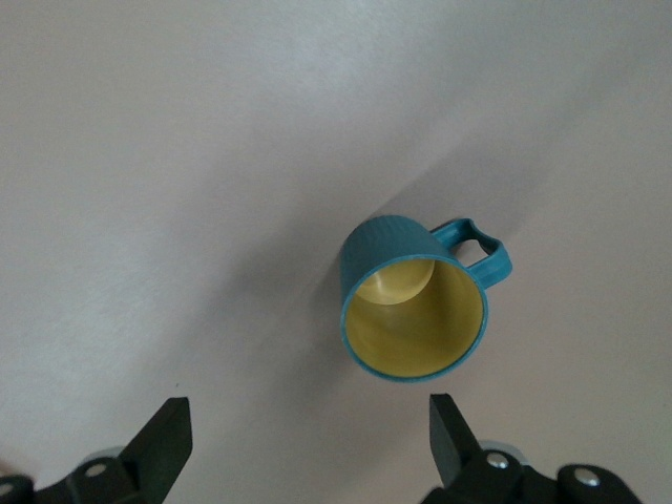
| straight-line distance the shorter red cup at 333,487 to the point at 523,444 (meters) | no shorter red cup in view |
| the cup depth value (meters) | 0.311 |
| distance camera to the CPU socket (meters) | CPU socket not found |
